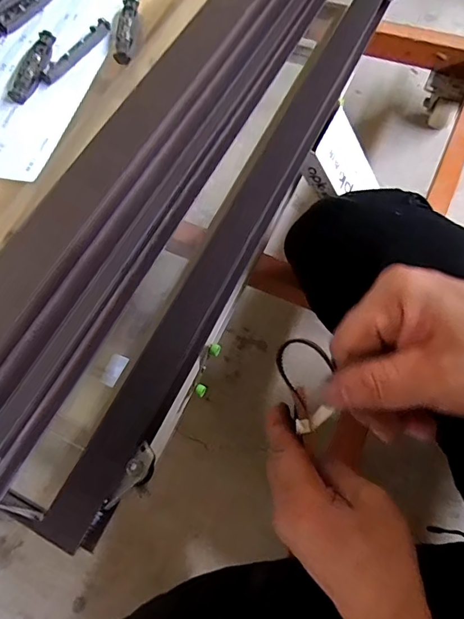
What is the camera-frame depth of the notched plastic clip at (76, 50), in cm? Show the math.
Opposite edges: (42, 82), (108, 22)
Real span across the view: about 6.4 cm
Span in the image = sqrt((108 - 42)^2 + (82 - 22)^2) = 89 px
Focal length: about 450 px
Depth = focal length * real span / span in the image = 450 * 6.4 / 89 = 32.4 cm
